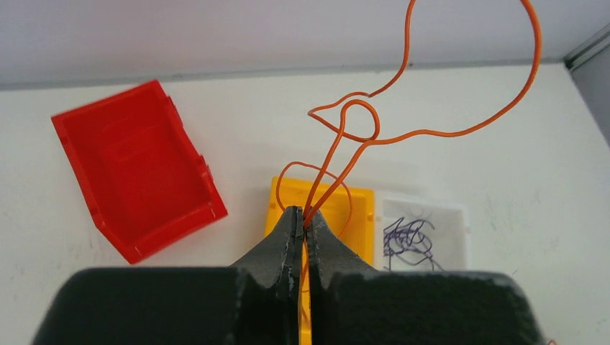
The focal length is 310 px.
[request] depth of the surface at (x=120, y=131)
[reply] 40.5 cm
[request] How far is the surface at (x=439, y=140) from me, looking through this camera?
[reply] 50.4 cm
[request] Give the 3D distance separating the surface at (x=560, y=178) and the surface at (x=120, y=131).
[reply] 68.1 cm
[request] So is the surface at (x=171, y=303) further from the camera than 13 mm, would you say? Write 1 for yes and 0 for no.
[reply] 1
